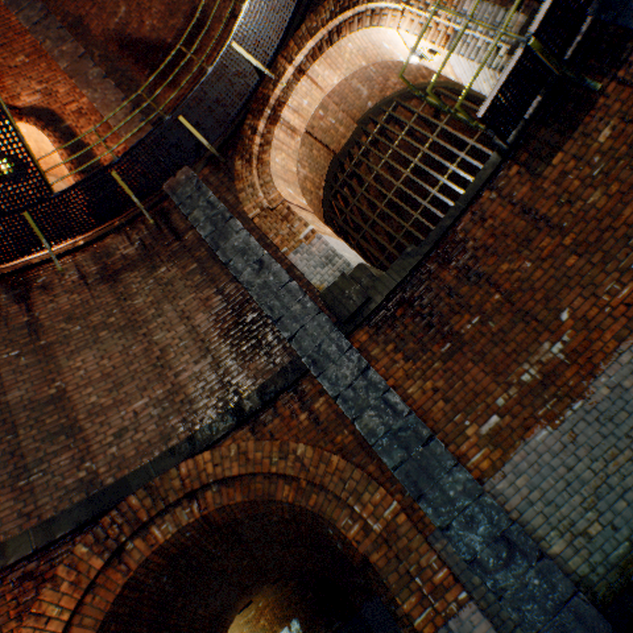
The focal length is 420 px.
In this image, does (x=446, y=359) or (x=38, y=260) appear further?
(x=38, y=260)

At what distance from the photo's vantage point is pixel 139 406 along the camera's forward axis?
6.24 metres

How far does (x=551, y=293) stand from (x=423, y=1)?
458 centimetres

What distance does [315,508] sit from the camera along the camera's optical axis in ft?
17.3

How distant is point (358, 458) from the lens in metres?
5.41

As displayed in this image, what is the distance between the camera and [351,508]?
16.9 feet

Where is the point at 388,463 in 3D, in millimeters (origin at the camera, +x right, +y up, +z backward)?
(865, -1751, -5099)

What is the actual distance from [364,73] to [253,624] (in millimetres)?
18759

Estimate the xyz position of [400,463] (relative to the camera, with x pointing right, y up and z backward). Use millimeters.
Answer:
(1003, -1744, -5076)

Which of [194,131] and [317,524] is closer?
[317,524]

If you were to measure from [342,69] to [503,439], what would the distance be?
703 cm

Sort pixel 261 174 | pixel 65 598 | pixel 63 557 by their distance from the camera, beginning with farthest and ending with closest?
pixel 261 174 → pixel 63 557 → pixel 65 598

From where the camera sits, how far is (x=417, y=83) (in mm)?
9230

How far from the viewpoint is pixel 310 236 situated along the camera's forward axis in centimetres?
701

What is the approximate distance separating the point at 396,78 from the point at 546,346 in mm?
7066

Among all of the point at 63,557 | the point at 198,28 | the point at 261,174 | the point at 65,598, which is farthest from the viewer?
the point at 198,28

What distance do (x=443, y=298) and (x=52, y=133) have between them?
9315 millimetres

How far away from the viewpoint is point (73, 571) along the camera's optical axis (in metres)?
4.81

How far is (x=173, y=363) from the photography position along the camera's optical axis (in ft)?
21.7

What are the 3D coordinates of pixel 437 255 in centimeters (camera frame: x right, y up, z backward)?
(169, 87, -584)

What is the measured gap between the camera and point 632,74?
445cm

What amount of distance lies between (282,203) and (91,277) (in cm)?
375
